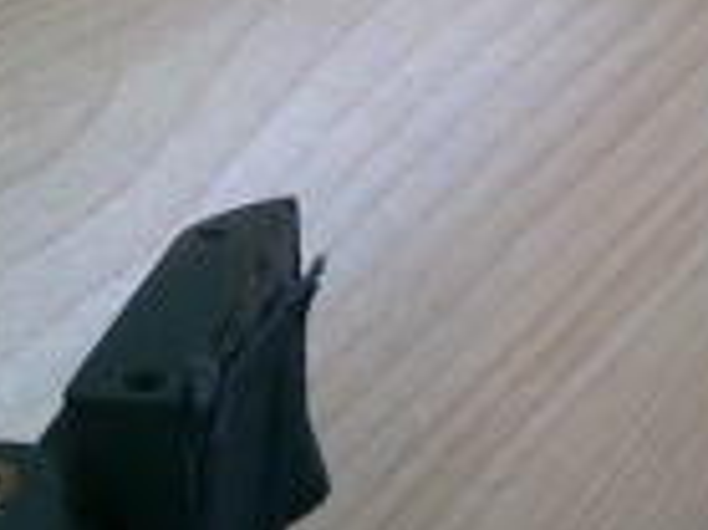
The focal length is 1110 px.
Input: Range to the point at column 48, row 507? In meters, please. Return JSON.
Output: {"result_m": 0.070}
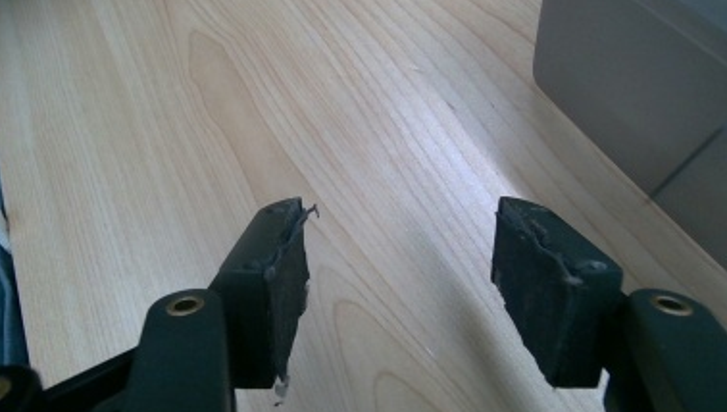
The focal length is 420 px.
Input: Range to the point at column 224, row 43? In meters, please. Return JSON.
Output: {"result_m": 0.223}
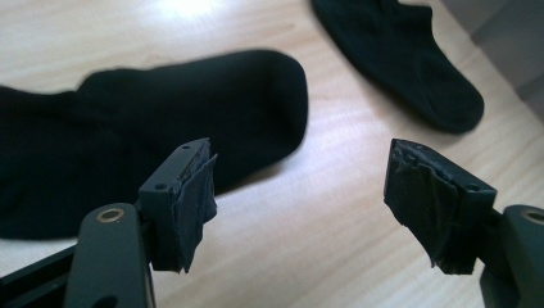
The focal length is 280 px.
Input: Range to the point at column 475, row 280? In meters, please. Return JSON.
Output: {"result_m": 0.163}
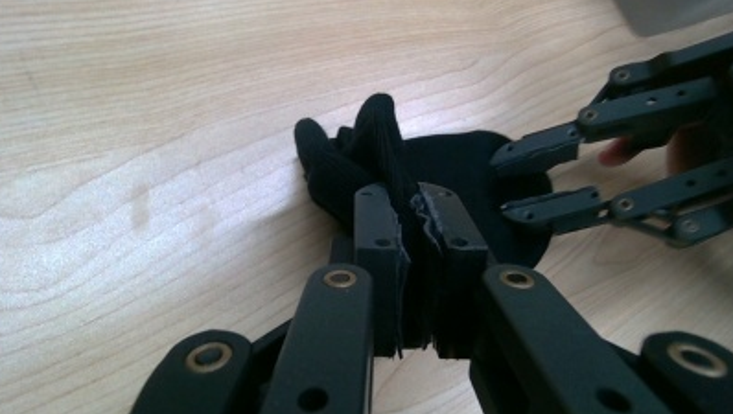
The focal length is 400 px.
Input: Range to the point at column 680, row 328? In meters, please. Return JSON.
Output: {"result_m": 0.230}
